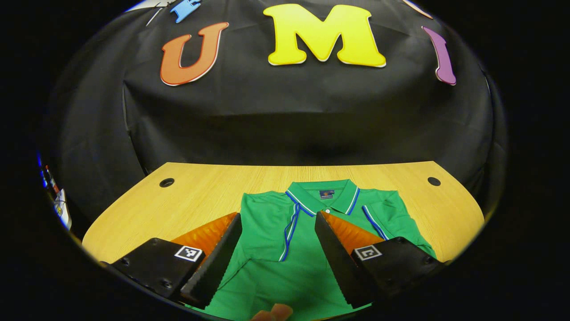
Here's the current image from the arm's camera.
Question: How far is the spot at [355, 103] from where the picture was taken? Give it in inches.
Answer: 11.8 inches.

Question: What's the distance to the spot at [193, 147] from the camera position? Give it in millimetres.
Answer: 436 millimetres.

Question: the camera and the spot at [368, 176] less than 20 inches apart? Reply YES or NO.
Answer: YES.

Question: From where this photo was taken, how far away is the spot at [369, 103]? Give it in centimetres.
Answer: 29.1 centimetres.

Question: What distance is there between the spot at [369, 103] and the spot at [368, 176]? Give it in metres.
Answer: 0.226 metres.

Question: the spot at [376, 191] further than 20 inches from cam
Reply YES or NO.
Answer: NO.

